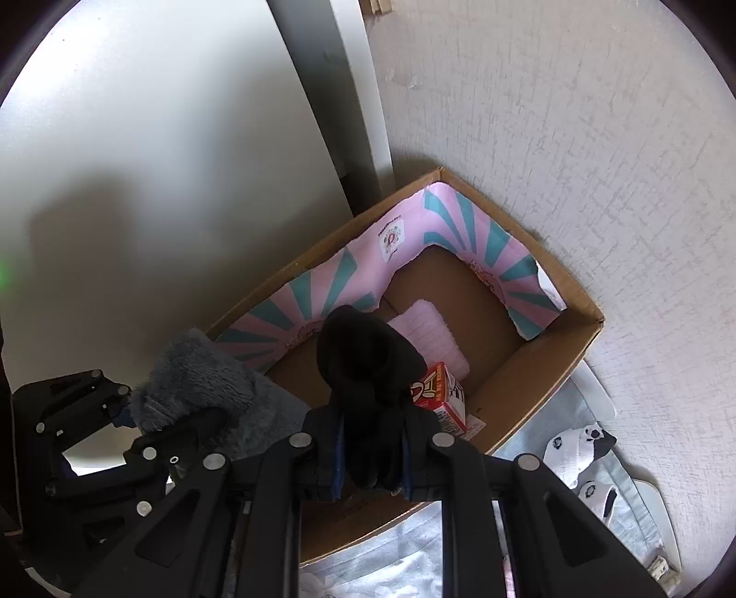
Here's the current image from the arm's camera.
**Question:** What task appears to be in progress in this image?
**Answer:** Moving items into or out of a box

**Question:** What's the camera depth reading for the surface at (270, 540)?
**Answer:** roughly 0.040 meters

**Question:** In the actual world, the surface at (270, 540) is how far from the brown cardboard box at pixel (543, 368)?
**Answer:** roughly 0.178 meters

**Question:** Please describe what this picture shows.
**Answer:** A black robotic gripper is positioned over an open container with a pink and teal striped lining, with soft cloth-like items and a small red and white box nearby, beside a pale textured wall.

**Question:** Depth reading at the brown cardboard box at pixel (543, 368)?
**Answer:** roughly 0.155 meters

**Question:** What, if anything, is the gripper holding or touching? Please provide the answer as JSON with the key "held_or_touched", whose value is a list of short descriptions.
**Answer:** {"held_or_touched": ["soft black item"]}

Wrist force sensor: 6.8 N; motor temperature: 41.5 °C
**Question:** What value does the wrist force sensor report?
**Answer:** 6.8 N

